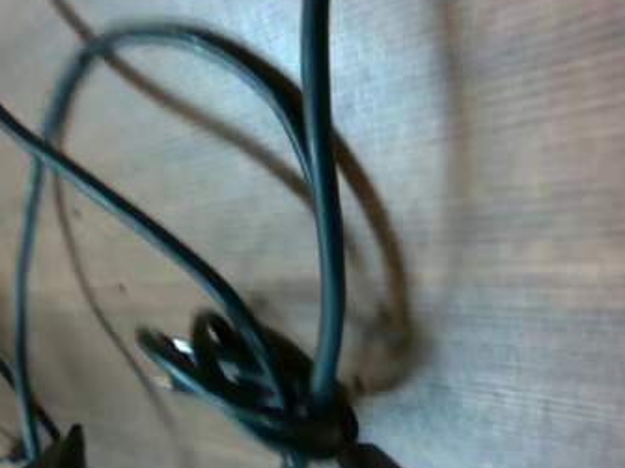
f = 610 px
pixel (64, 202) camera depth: 24.6 cm
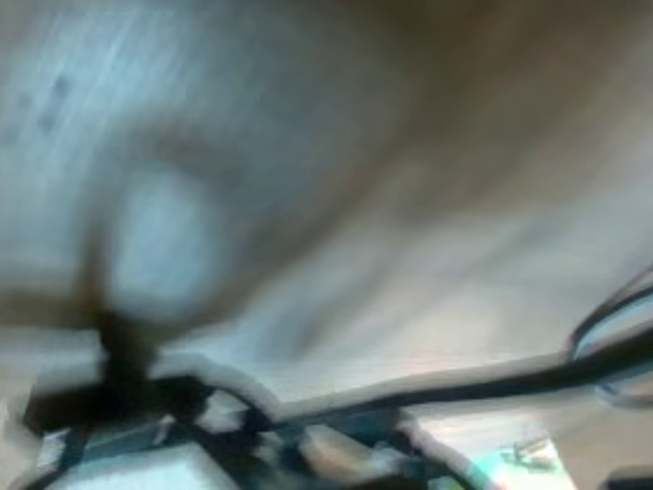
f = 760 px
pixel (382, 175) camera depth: 12.2 cm
